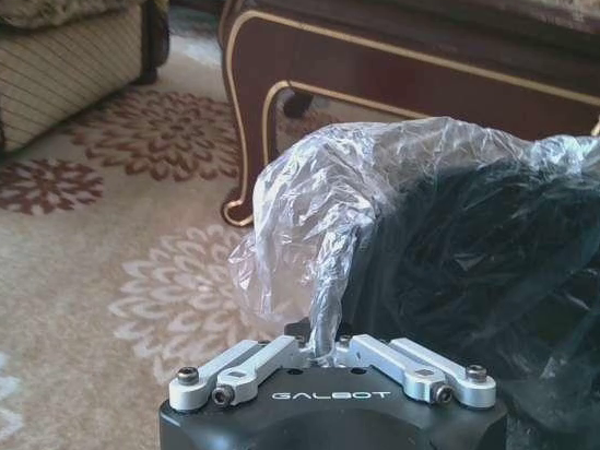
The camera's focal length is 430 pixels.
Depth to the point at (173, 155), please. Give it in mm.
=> Maybe 1066 mm.
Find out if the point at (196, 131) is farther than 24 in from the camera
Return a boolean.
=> True
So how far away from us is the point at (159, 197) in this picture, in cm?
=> I'd estimate 91.0 cm.
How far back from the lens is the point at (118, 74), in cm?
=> It's roughly 118.9 cm from the lens.
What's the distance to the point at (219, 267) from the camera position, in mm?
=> Roughly 773 mm from the viewpoint.
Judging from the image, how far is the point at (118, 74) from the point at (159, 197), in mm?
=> Straight line: 499 mm.
